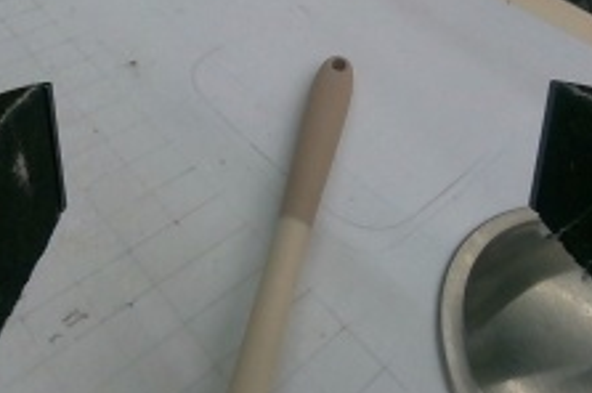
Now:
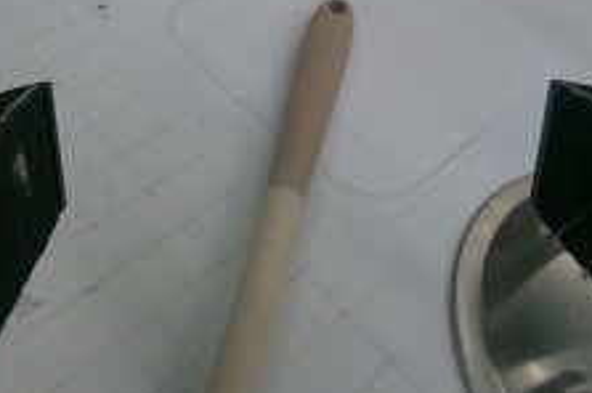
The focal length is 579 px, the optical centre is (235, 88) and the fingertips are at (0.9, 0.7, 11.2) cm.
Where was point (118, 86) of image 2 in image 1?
[148, 132]
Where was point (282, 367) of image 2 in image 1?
[292, 372]
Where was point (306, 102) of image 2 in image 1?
[312, 147]
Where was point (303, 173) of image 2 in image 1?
[310, 207]
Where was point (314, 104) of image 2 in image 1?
[318, 149]
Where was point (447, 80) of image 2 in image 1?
[435, 129]
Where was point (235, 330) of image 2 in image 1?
[253, 337]
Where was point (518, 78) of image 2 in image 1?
[500, 127]
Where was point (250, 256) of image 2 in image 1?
[264, 276]
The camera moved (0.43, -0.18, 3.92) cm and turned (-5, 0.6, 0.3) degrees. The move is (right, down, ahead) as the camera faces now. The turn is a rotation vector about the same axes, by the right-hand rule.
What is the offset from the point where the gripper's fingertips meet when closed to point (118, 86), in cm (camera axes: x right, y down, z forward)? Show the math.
Match in image 1: (148, 132)
Lens distortion: small
With the camera's turn undone = (148, 132) rotated by (5, -0.6, -0.3) degrees = (142, 82)
Disparity in x = 142 - 118 = 24 px
Pixels from centre = 142 - 235 = -93 px
Depth = (focal length × move right - pixels from centre × move ahead) / disparity = (579 × 0.43 - (-93) × 3.92) / 24 = (248.97 - (-364.56)) / 24 = 613.53 / 24 = 25.6 cm
Right of the camera = (x - centre x) × depth / focal length = (118 - 235) × 25.6 / 579 = -5.2 cm
Down from the camera = (y - centre y) × depth / focal length = (86 - 88) × 25.6 / 579 = -0.1 cm
Offset = (right, down, depth) - fingertips = (-5.2, -0.1, 25.6) - (0.9, 0.7, 11.2) = (-6.1, -0.8, 14.4) cm
Would closing now pinch that exact spot? no
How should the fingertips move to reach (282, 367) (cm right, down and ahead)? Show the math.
Match in image 1: (292, 372)
Lens distortion: small
With the camera's turn undone = (292, 372) rotated by (5, -0.6, -0.3) degrees = (285, 311)
Disparity in y = 311 - 367 = -56 px
Pixels from centre = 311 - 88 = 223 px
Depth = (focal length × move down - pixels from centre × move ahead) / disparity = (579 × (-0.18) - 223 × 3.92) / (-56) = (-104.22 - 874.16) / (-56) = -978.38 / (-56) = 17.5 cm
Right of the camera = (x - centre x) × depth / focal length = (282 - 235) × 17.5 / 579 = 1.4 cm
Down from the camera = (y - centre y) × depth / focal length = (367 - 88) × 17.5 / 579 = 8.4 cm
Offset = (right, down, depth) - fingertips = (1.4, 8.4, 17.5) - (0.9, 0.7, 11.2) = (0.5, 7.7, 6.3) cm
Would closing now pinch that exact spot? no
